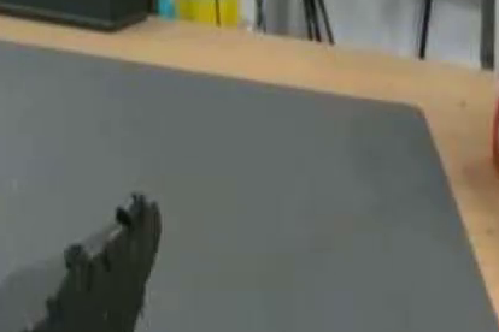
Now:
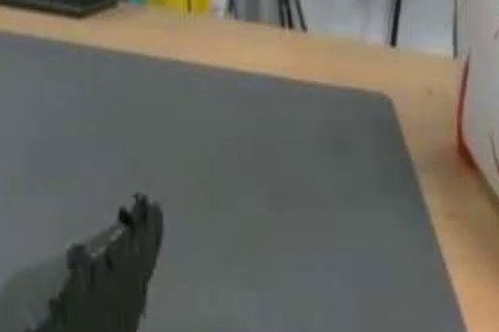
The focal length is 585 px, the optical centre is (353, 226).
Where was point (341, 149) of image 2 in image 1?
[372, 163]
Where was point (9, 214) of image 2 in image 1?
[32, 229]
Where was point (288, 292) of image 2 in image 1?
[318, 312]
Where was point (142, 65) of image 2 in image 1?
[170, 78]
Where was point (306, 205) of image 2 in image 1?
[337, 220]
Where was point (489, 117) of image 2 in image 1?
out of view
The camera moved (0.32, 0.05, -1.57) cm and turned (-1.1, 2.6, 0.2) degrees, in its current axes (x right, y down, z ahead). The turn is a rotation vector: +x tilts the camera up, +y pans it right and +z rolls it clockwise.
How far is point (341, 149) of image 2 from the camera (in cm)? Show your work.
Match in image 1: (372, 163)
Lens distortion: small, but non-square pixels can throw off triangulation
Depth ≈ 46.0 cm
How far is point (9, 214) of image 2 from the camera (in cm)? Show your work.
Match in image 1: (32, 229)
Lens distortion: small
Corrected for the turn = (32, 229) rotated by (1.1, -2.6, -0.2) degrees = (-3, 219)
Disparity in x = -3 − 9 = -12 px
Pixels from centre = -3 − 353 = -356 px
Depth = (focal length × move right − pixels from centre × move ahead) ÷ disparity = (585 × 0.32 − (-356) × (-1.57)) ÷ (-12) = (187.2 − 558.92) ÷ (-12) = -371.72 ÷ (-12) = 31.0 cm
